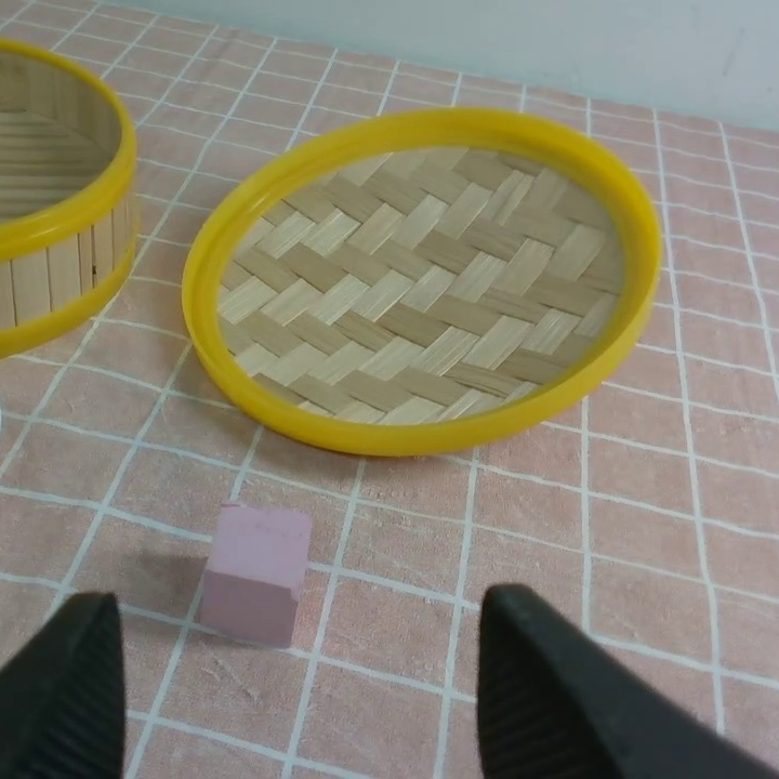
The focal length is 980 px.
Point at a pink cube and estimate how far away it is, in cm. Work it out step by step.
Position in the image: (260, 550)
Opposite edges: (241, 639), (268, 509)
Apparent size = sqrt((268 - 241)^2 + (639 - 509)^2) = 133 px
True size: about 4.8 cm
Distance = focal length * true size / apparent size = 980 * 4.8 / 133 = 35.4 cm
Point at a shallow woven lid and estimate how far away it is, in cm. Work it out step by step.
Position in the image: (423, 279)
Opposite edges: (218, 311), (623, 261)
Apparent size = sqrt((623 - 218)^2 + (311 - 261)^2) = 408 px
True size: about 19.2 cm
Distance = focal length * true size / apparent size = 980 * 19.2 / 408 = 46.1 cm
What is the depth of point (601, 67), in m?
0.72
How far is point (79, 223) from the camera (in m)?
0.45
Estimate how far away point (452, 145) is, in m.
0.53
